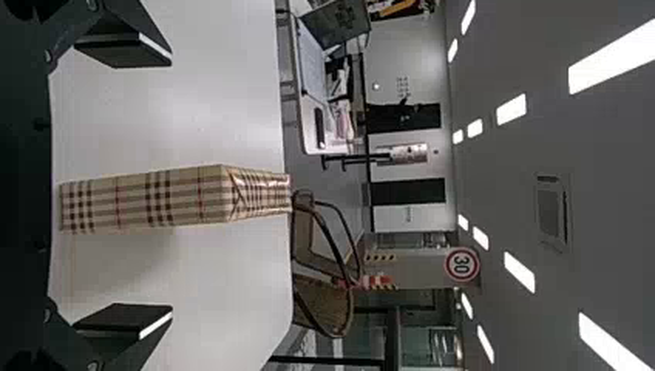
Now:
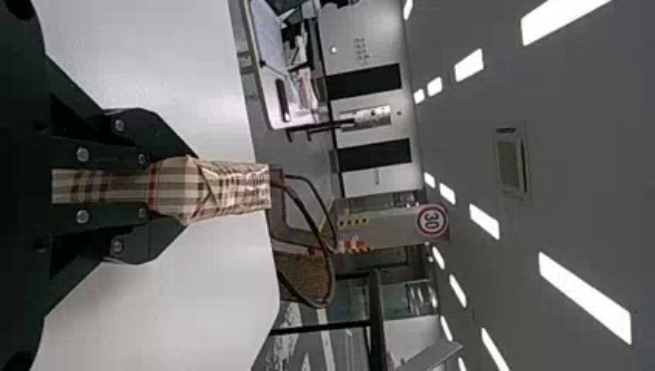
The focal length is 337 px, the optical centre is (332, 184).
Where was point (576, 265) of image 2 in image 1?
[624, 332]
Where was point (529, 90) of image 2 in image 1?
[574, 139]
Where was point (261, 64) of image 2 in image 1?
[303, 93]
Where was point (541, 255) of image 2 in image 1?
[582, 317]
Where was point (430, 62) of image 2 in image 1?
[471, 104]
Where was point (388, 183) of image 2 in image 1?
[419, 221]
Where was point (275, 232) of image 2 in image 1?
[298, 255]
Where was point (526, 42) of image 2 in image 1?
[572, 91]
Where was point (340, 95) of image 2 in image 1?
[378, 129]
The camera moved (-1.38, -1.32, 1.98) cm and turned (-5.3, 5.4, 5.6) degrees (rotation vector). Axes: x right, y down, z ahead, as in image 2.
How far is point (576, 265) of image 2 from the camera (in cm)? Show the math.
Same point in image 1: (624, 332)
Lens distortion: small
Without the rotation = (624, 332) rotated by (5.3, -5.4, -5.6) degrees = (575, 263)
Shift in y = 263 − 265 = -2 px, too small to triangulate
Depth ≈ 303.6 cm
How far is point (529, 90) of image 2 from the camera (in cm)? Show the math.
Same point in image 1: (574, 139)
Lens distortion: small
Without the rotation = (574, 139) rotated by (5.3, -5.4, -5.6) degrees = (526, 89)
Shift in x = 526 − 529 = -3 px, too small to triangulate
Depth ≈ 341.1 cm
